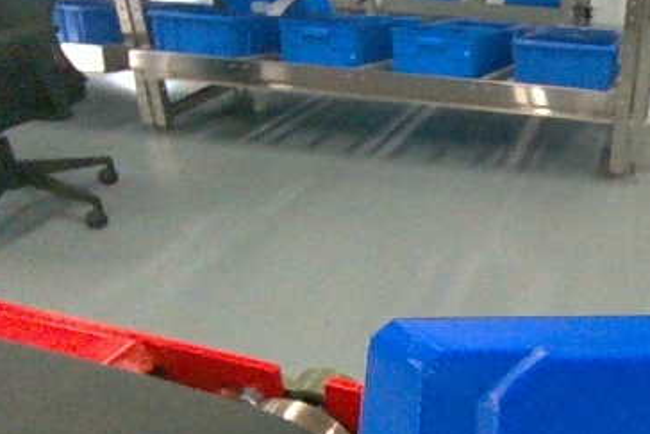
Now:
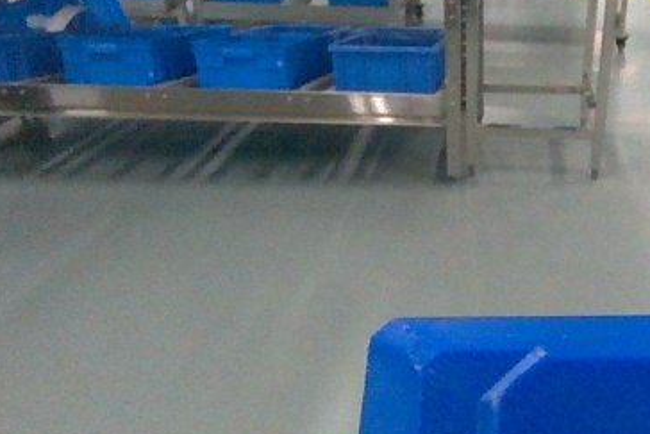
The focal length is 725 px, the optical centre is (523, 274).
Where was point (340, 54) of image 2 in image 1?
[523, 48]
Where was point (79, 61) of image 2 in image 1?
[294, 42]
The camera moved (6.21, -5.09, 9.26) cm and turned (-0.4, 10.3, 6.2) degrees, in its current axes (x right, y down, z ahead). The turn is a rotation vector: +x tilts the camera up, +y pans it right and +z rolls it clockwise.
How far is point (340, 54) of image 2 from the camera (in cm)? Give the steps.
Match in image 1: (523, 48)
Lens distortion: small
Without the rotation = (523, 48) rotated by (0.4, -10.3, -6.2) degrees = (366, 46)
Disparity in x = 366 − 340 = 26 px
Pixels from centre = 366 − 523 = -157 px
Depth = (focal length × move right − pixels from centre × move ahead) ÷ disparity = (725 × 6.21 − (-157) × 9.26) ÷ 26 = (4502.25 − (-1453.82)) ÷ 26 = 5956.07 ÷ 26 = 229.1 cm
